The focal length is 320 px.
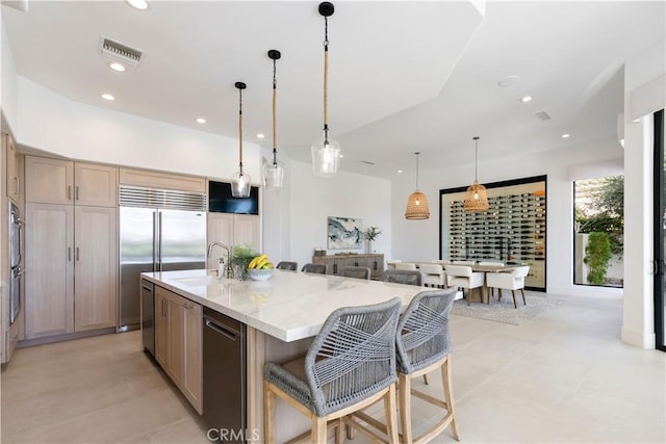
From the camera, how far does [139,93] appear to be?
11.6ft

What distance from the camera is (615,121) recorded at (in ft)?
17.1

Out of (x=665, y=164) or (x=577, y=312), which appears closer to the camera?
(x=665, y=164)

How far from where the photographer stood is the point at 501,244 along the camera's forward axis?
25.6ft

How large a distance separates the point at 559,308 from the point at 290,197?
18.6 feet

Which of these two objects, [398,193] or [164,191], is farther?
[398,193]

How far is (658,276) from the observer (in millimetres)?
3453

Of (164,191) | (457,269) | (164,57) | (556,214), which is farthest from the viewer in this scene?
(556,214)

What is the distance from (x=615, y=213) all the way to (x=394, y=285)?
6501 mm

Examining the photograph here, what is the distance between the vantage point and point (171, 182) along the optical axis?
4656mm

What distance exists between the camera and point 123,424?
210cm

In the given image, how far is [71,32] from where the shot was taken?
248 cm

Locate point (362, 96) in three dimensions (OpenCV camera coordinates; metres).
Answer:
(0.32, -1.37, 3.45)

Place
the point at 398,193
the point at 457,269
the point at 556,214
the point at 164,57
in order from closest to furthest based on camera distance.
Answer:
1. the point at 164,57
2. the point at 457,269
3. the point at 556,214
4. the point at 398,193

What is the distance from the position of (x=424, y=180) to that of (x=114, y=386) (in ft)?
27.7

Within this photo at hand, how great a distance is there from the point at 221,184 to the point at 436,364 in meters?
4.39

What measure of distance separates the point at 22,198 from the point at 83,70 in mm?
1698

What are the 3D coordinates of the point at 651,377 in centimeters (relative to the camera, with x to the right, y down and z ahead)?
(275, 135, 272)

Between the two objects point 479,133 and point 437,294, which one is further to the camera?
point 479,133

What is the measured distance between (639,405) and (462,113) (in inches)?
150

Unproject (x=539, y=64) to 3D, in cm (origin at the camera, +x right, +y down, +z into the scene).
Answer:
(220, -167, 336)

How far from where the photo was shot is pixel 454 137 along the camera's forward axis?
5.92 metres

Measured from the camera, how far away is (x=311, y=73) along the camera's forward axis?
2984 mm
